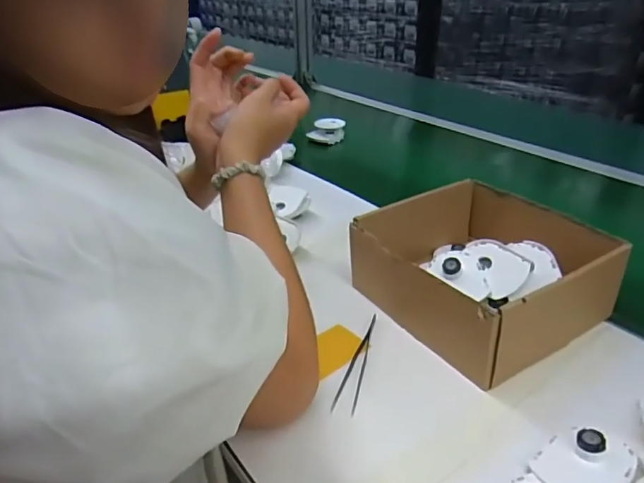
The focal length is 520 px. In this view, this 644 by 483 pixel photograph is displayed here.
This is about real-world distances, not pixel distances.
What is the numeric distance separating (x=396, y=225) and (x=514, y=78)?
2.30 m

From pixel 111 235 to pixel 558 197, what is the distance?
8.845 ft

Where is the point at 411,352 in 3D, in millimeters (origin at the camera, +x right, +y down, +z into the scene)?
(87, 107, 507)

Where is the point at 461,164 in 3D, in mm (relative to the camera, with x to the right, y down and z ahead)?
(765, -424, 2856)

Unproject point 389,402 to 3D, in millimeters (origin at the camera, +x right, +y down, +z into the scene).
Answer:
(59, 140, 456)

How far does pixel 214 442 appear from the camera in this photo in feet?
1.02

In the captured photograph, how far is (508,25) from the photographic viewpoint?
2.52 meters

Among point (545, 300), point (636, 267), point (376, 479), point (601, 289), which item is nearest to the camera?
point (376, 479)

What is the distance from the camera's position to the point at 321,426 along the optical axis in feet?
1.42

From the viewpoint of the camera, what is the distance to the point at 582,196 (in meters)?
2.50

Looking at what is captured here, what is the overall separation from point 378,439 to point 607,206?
7.714 feet

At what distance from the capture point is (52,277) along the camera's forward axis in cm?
26.0

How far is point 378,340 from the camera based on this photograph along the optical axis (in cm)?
52.4

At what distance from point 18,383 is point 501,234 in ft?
1.68

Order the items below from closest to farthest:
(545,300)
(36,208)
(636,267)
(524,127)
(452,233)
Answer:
(36,208), (545,300), (452,233), (636,267), (524,127)

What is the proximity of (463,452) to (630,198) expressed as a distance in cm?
222.8

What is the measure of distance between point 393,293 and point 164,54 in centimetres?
31.7

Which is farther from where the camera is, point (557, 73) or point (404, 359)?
point (557, 73)

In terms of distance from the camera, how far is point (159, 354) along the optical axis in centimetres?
28.5

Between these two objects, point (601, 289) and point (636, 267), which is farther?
point (636, 267)

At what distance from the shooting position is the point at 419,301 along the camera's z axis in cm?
49.8

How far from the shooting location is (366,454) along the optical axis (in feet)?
1.35

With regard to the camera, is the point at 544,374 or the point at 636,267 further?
the point at 636,267
